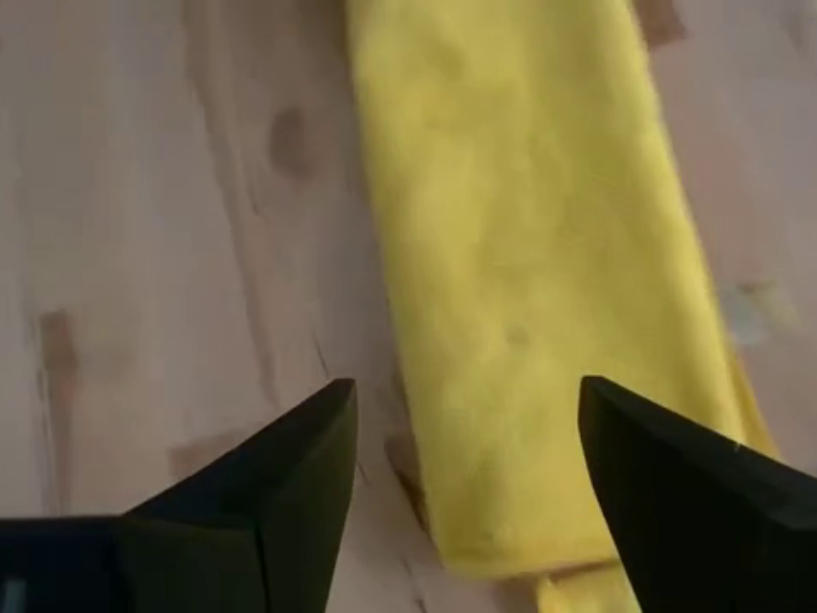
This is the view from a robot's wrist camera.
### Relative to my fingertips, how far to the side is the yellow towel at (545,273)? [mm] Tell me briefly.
27 millimeters right, roughly.

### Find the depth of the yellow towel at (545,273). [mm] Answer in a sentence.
That's 164 millimeters.

